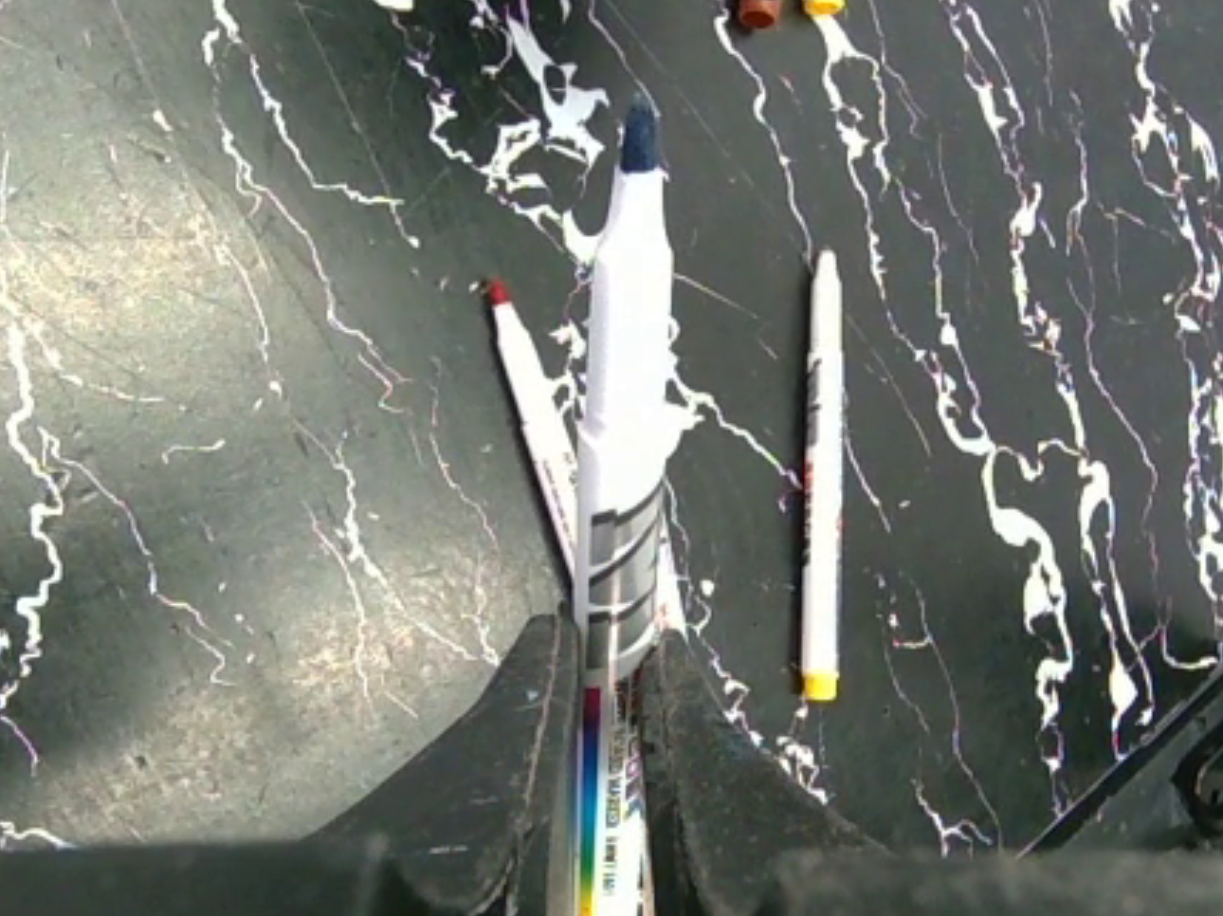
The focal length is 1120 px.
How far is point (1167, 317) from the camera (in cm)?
42.3
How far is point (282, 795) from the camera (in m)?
0.24
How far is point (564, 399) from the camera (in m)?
0.28
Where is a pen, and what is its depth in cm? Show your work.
Pixel: (823, 320)
Edge pixels: (820, 701), (828, 251)
Size in pixels = √((828 - 820)² + (701 - 251)²) = 450 px
Real size ≈ 12.9 cm
Distance = focal length × real size / size in pixels = 1120 × 12.9 / 450 = 32.1 cm
